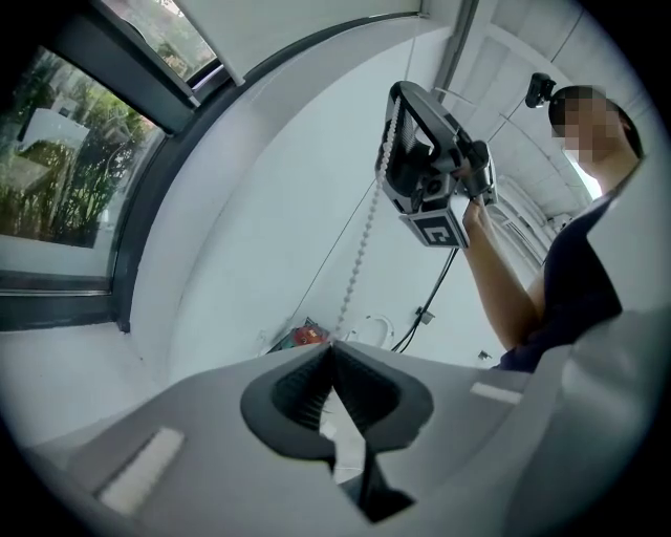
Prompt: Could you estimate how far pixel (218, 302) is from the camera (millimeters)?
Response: 333 millimeters

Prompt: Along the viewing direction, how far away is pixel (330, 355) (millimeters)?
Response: 96 millimeters

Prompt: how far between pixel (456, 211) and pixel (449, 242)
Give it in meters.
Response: 0.039 meters

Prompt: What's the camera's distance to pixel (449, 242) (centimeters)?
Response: 15.3 centimeters

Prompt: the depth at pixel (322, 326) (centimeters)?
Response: 162.8 centimeters

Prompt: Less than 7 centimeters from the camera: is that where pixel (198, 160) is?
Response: no

